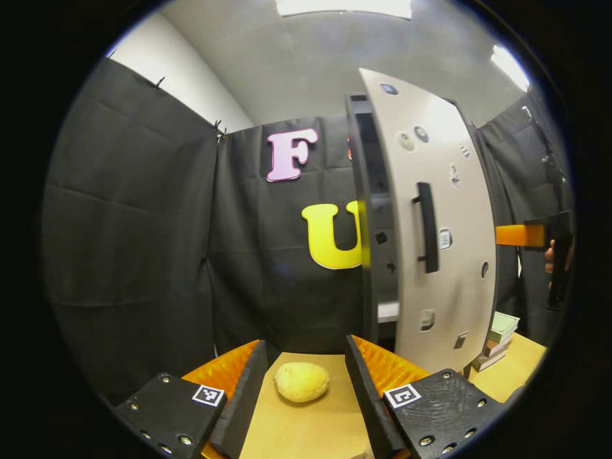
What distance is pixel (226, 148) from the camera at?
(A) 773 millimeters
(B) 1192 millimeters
B

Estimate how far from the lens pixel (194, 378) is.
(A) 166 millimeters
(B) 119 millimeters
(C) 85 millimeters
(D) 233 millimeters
C

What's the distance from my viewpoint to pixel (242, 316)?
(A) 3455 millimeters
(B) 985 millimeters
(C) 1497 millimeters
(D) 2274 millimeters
B

